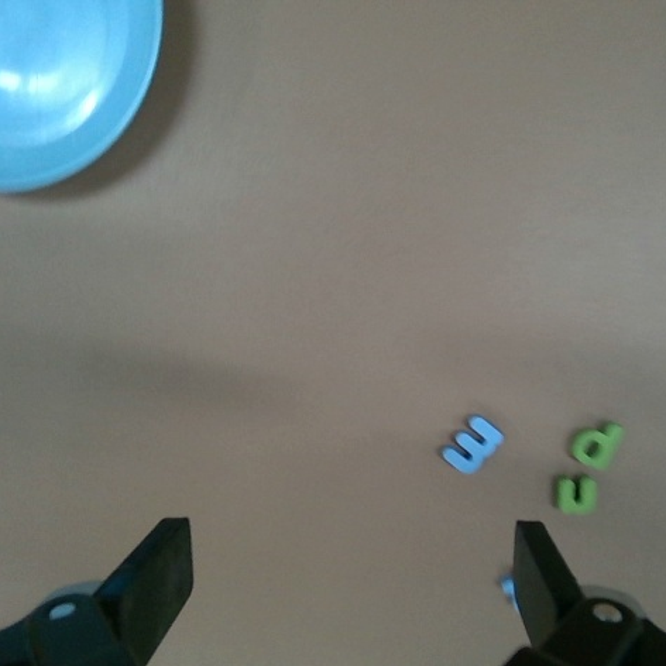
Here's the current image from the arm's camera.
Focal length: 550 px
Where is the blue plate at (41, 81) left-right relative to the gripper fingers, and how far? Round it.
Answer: Left by 19 cm
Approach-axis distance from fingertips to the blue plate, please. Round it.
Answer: Roughly 17 cm
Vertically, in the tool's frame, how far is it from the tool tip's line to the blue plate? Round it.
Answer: Up by 20 cm
